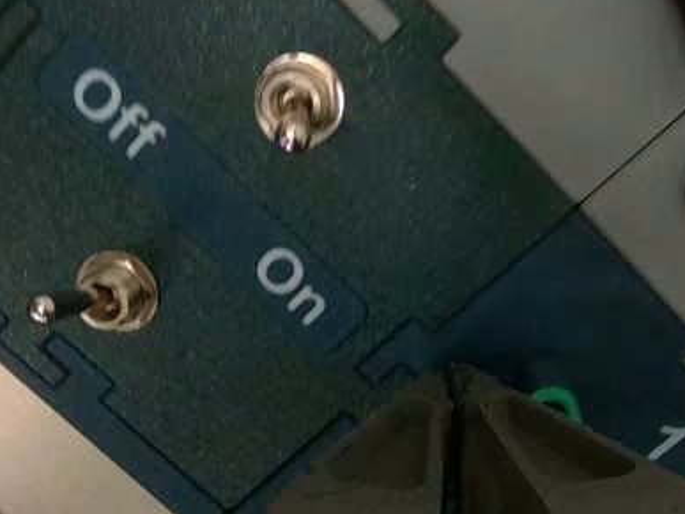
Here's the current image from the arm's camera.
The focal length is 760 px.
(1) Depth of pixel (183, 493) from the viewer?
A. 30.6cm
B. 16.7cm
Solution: B. 16.7cm
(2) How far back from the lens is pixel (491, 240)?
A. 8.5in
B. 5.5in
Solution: B. 5.5in
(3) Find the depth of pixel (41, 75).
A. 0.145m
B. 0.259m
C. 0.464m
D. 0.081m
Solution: A. 0.145m
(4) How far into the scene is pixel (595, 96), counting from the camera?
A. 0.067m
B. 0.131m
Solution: B. 0.131m
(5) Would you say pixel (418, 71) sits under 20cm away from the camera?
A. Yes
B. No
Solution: A. Yes
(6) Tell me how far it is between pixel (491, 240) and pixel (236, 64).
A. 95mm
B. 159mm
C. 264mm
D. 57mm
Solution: D. 57mm
